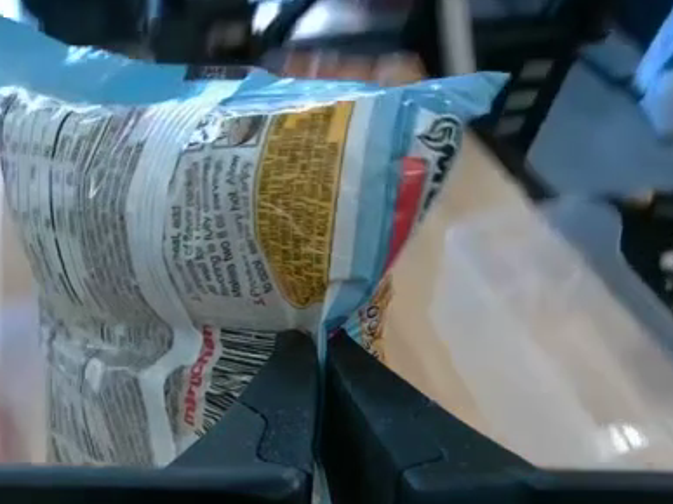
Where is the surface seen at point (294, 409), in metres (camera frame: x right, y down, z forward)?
(-0.006, 0.020, 0.072)

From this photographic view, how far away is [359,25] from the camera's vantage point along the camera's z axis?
0.72 m

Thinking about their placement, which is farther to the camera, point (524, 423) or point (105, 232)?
point (524, 423)

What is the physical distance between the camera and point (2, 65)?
12.8cm

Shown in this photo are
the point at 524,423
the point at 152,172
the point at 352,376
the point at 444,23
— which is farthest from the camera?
the point at 444,23

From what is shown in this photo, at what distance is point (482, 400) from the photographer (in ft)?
1.32

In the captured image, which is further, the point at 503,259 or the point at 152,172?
the point at 503,259

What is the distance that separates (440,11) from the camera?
25.77 inches

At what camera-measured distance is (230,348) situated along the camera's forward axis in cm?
11.3

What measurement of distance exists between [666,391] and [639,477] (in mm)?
463

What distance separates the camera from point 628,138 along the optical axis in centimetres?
231.1

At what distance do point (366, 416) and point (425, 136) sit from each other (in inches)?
1.96

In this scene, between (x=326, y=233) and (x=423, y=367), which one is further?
(x=423, y=367)

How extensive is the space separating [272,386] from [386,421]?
17 millimetres

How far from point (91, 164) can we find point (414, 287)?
36.9 cm

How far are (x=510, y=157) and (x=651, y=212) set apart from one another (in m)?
0.15

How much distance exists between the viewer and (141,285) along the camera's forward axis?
11.7 centimetres

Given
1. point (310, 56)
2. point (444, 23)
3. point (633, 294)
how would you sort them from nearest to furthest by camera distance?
point (633, 294)
point (310, 56)
point (444, 23)

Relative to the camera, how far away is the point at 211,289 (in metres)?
0.11

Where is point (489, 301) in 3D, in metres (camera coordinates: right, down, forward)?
(0.119, 0.039, 0.467)

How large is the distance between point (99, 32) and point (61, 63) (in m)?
0.20

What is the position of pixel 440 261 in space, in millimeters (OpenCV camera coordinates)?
(85, 8, 489)

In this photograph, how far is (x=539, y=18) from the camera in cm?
79.3
